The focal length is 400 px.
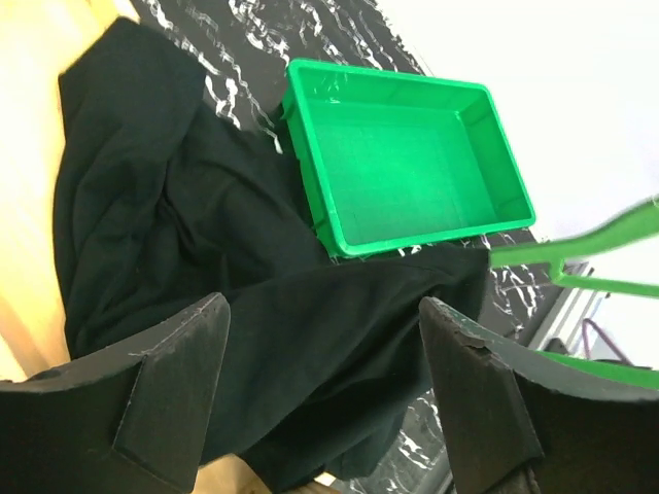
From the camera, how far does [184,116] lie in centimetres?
37.0

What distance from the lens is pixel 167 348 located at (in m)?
0.092

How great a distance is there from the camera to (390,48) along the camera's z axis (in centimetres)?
67.2

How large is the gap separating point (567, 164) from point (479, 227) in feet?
0.953

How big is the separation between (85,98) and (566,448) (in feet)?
1.400

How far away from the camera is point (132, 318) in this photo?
33.6 cm

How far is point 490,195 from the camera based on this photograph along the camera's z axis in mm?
673

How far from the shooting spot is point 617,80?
597mm

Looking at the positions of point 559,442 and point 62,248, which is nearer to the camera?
point 559,442

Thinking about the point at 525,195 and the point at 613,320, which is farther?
the point at 613,320

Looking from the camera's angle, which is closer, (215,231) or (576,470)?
(576,470)

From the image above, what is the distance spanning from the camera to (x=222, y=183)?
0.386m

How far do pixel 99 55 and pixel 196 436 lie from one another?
15.52 inches

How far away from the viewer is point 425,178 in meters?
0.614

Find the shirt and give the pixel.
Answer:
[324, 314]

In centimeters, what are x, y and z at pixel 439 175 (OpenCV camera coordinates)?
(17.0, -11.9, 63.1)

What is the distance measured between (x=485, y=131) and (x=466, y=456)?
2.160ft

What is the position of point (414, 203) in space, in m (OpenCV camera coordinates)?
(0.122, -0.069, 0.586)
